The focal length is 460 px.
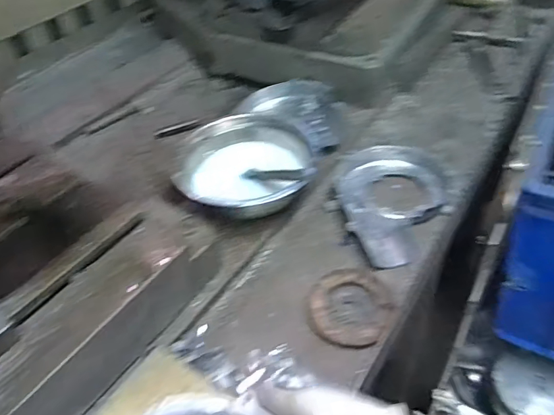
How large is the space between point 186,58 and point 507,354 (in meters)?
0.825

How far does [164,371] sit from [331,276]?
0.215 m

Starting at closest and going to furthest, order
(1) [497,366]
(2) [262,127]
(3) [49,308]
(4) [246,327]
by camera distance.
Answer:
(3) [49,308]
(4) [246,327]
(2) [262,127]
(1) [497,366]

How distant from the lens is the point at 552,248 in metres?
0.539

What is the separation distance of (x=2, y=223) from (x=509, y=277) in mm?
609

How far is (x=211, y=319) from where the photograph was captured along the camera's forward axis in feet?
1.729

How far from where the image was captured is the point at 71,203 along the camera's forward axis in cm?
54.6

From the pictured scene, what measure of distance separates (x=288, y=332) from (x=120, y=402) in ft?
0.598

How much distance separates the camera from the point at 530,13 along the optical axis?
1055 millimetres

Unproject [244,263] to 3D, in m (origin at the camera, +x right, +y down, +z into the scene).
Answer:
(-0.040, 0.068, 0.563)

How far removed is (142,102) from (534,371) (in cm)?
80.0

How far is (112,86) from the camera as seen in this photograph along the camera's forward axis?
89.6cm

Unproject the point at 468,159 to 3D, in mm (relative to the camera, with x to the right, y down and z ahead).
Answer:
(311, -80, 768)

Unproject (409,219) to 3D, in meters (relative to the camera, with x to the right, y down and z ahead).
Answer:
(0.166, 0.015, 0.592)

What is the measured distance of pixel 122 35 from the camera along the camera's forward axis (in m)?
1.136

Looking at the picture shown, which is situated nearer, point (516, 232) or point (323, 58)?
point (516, 232)

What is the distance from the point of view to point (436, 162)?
0.670 meters

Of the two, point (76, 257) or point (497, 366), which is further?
point (497, 366)

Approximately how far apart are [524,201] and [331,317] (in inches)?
9.39

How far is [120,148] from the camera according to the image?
80.9cm

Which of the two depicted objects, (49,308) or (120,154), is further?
(120,154)

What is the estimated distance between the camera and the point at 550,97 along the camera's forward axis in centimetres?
75.0

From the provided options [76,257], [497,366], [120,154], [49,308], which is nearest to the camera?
[49,308]
